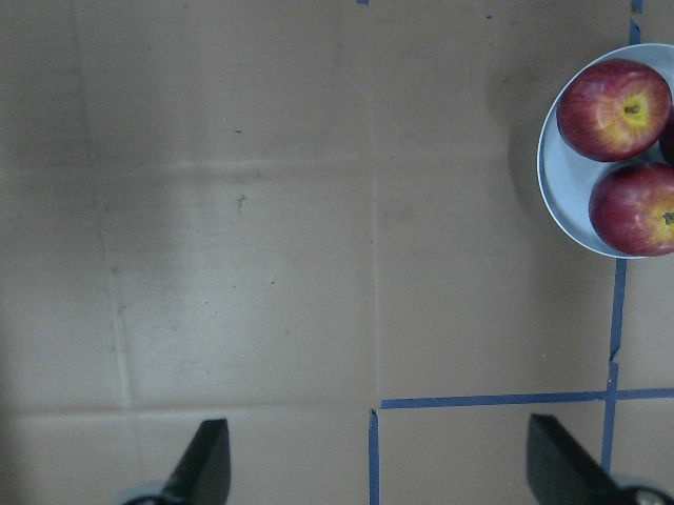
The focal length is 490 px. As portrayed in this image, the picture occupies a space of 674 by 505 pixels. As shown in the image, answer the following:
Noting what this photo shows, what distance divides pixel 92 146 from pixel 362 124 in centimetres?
24.2

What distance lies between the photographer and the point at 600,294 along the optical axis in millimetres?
462

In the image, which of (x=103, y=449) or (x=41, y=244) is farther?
(x=103, y=449)

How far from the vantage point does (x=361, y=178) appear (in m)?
0.44

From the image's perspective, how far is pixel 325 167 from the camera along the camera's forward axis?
441 millimetres

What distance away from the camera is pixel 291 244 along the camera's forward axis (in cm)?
45.3

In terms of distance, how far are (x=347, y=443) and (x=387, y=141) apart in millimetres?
296

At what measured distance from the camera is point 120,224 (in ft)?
1.48

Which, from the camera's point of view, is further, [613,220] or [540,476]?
[613,220]

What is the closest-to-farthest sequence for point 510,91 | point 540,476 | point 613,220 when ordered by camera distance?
point 540,476 < point 613,220 < point 510,91

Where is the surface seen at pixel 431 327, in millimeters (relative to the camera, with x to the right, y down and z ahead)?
(88, 72, 467)

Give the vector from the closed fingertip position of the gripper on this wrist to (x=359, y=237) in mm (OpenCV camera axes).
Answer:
(7, -72, 292)

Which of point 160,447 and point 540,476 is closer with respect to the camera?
point 540,476

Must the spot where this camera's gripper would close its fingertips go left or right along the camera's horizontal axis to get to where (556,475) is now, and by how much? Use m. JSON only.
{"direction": "right", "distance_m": 0.044}

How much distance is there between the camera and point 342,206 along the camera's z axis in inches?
17.62

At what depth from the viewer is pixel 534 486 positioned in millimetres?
140

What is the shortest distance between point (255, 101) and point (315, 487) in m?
0.38

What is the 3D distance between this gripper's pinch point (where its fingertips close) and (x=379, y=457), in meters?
0.36

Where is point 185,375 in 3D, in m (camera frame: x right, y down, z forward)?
(-0.149, 0.119, 0.475)

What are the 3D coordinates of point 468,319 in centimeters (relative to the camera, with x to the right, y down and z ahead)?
(12.3, 6.4, 46.6)

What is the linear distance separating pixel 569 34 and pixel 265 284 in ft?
1.14

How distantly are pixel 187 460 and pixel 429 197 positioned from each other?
36.1 centimetres

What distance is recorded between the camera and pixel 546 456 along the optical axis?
13.2cm

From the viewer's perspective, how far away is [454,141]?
0.44m

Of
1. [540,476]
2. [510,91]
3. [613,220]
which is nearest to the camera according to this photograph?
[540,476]

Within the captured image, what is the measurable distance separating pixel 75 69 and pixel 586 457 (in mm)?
471

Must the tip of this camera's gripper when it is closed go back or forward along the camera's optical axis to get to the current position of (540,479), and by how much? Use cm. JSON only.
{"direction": "back", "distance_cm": 2.5}
